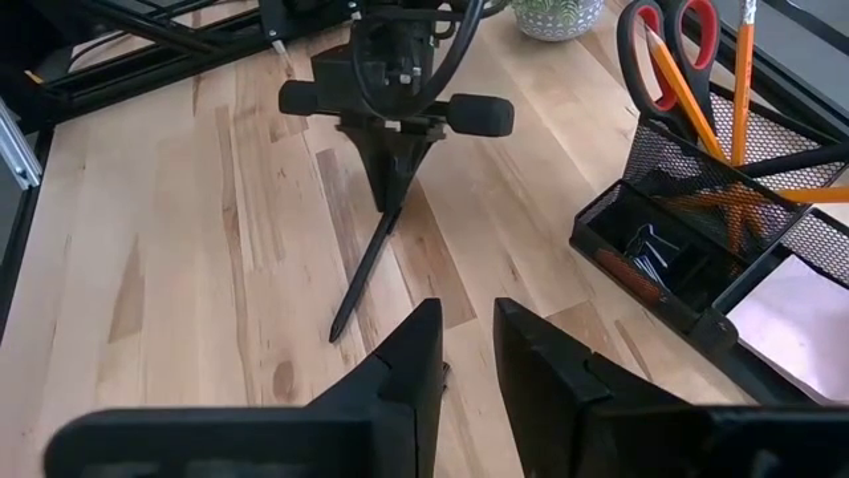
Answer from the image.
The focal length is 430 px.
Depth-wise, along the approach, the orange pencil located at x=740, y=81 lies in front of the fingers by 17.3 cm.
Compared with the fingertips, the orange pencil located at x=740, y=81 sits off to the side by 17.0 cm right.
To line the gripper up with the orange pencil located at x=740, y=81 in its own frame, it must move 5.5 cm up.
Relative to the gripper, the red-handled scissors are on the right.
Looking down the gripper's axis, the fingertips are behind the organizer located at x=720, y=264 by 16.0 cm.
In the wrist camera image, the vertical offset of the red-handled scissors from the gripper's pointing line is 4.0 cm up.
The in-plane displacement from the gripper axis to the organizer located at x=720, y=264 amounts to 17.6 cm right and 5.7 cm down.
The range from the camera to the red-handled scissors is 26.1 cm.
